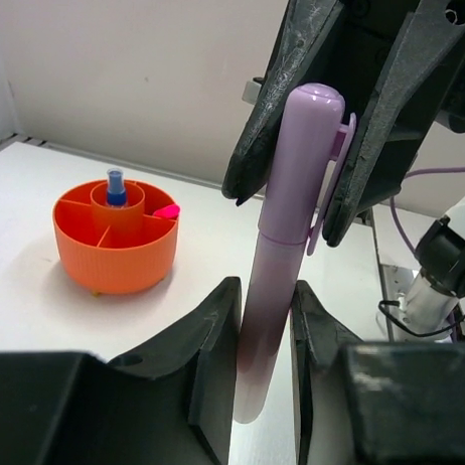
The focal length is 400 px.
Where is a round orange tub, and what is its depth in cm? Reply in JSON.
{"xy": [117, 250], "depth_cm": 43.7}
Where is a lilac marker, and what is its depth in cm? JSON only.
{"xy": [311, 122], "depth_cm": 9.4}
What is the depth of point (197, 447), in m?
0.080
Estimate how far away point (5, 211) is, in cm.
57.6
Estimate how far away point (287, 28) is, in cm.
11.5
